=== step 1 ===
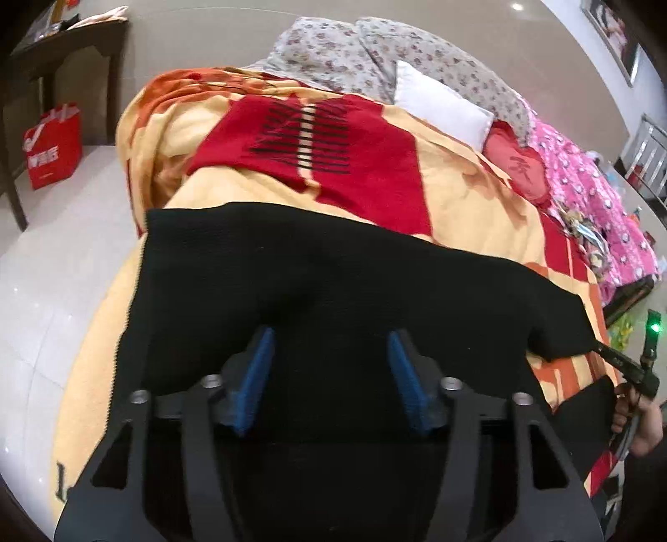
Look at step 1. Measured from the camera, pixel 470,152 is 42.7 centimeters away.
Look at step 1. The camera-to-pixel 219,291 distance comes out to 10.9 centimeters.
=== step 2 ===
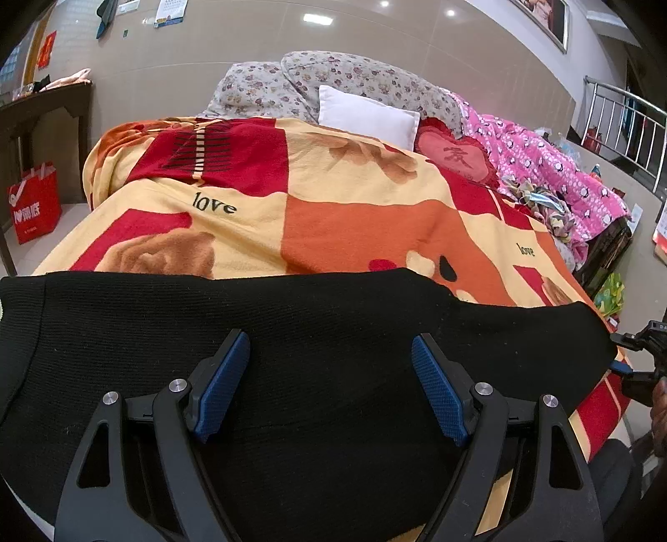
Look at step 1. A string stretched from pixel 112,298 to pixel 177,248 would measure 5.3 centimeters.
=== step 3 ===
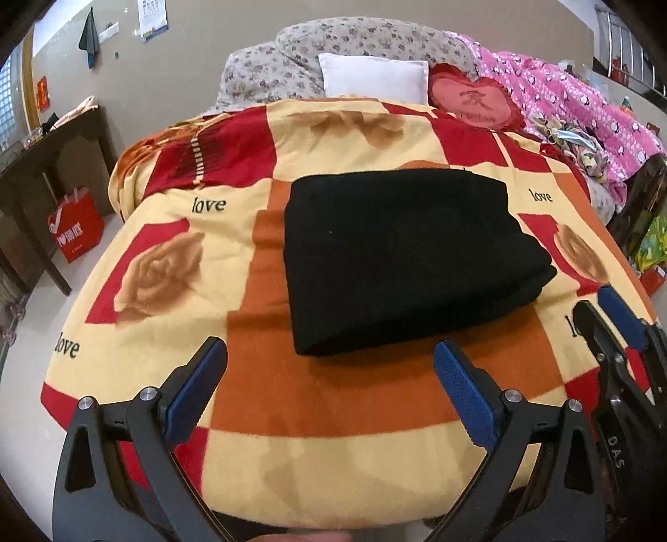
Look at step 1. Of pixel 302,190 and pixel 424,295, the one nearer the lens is pixel 424,295.
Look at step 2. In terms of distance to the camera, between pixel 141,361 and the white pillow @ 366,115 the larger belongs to the white pillow @ 366,115.
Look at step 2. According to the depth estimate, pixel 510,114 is 119.5 centimeters from the camera.
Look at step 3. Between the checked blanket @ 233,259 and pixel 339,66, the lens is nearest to the checked blanket @ 233,259.
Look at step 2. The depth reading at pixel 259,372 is 11.0 centimeters.
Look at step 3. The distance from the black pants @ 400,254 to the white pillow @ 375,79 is 85.1 centimeters.
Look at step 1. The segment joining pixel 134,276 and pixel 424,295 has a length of 17.7 centimeters.
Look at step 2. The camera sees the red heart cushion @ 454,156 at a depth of 87.4 centimeters.
